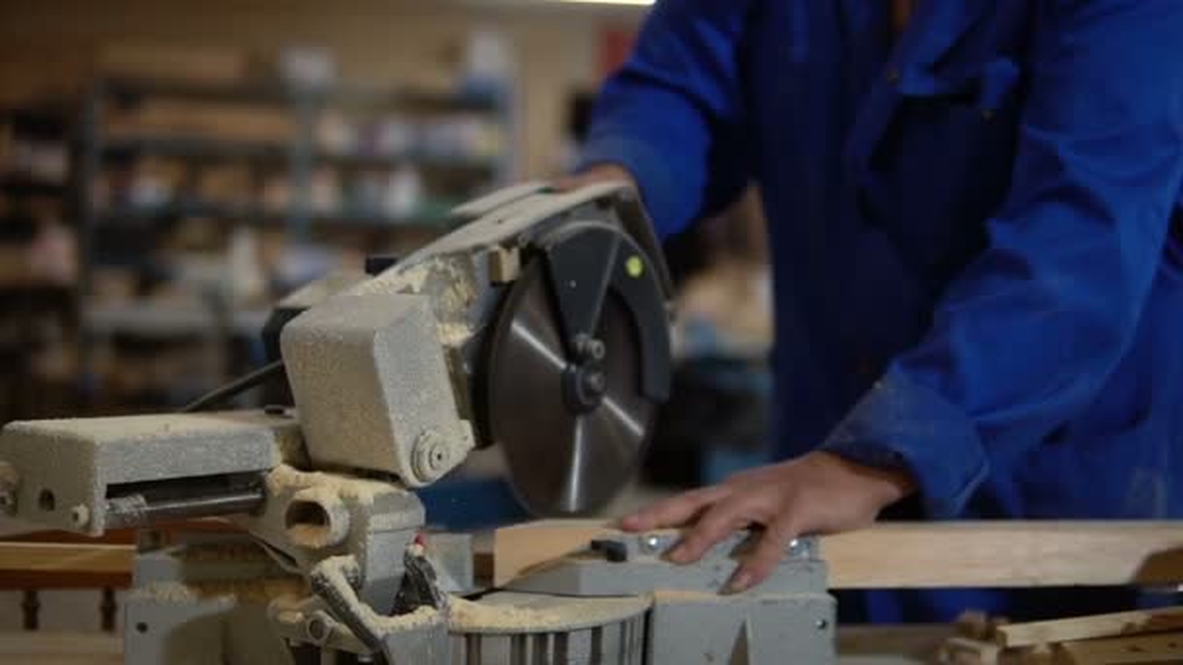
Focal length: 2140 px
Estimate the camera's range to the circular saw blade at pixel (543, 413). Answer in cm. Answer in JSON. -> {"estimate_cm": 174}
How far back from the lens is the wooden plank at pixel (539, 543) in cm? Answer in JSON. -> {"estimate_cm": 169}
